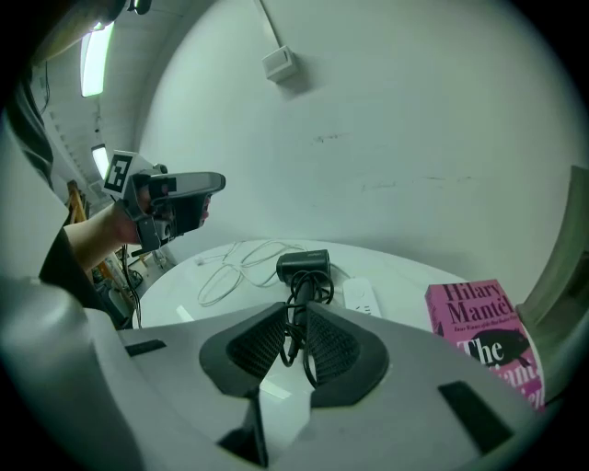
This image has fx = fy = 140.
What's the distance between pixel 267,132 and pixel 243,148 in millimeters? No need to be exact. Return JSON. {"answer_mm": 126}
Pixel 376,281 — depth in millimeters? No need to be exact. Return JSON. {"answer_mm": 268}
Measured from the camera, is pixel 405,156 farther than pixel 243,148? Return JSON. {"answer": false}
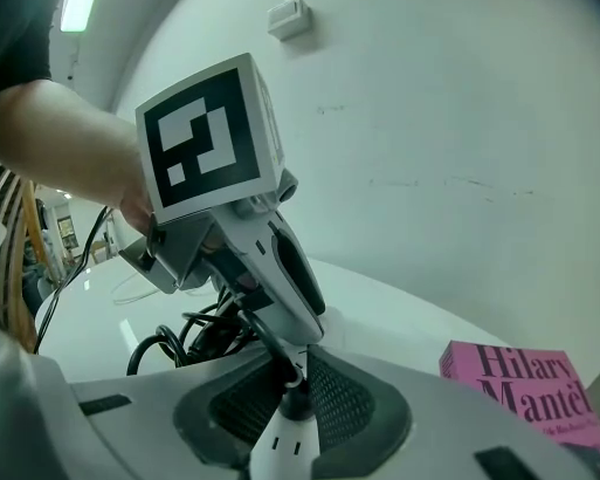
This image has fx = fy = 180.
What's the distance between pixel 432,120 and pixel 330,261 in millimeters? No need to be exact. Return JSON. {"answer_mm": 342}
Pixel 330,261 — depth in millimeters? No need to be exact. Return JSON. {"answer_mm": 401}
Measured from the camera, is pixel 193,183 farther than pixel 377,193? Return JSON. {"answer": false}
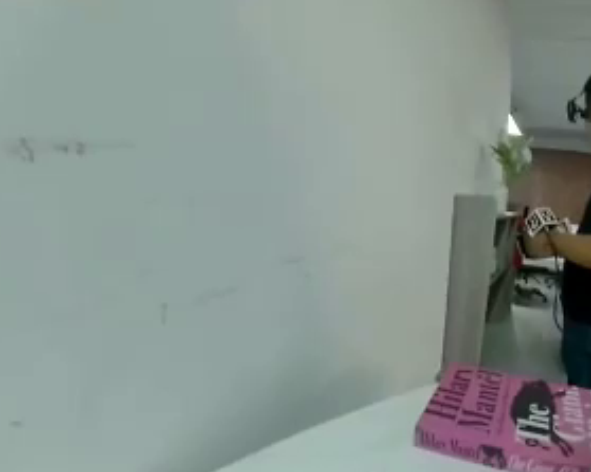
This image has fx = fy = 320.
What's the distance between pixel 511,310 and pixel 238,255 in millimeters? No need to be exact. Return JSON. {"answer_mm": 1679}
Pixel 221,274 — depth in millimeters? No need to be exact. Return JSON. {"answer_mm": 365}
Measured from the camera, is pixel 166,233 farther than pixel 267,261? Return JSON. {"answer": false}
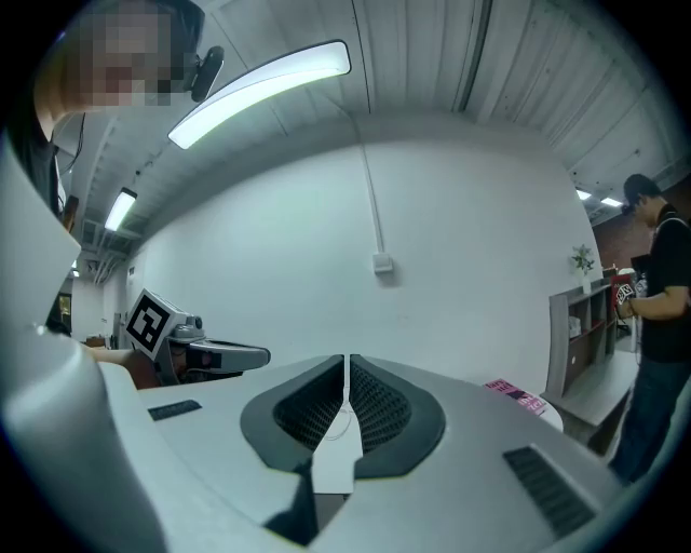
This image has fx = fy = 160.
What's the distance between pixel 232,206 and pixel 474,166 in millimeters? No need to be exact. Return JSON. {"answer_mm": 1725}
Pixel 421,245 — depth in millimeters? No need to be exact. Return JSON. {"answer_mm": 768}
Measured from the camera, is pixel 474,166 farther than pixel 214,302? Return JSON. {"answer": false}
